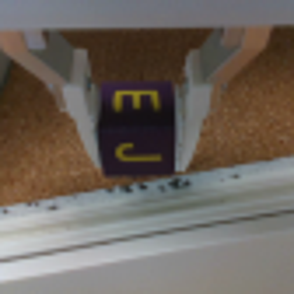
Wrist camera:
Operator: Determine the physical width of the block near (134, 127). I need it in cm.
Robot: 3.4cm
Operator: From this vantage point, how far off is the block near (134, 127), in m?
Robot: 0.170m
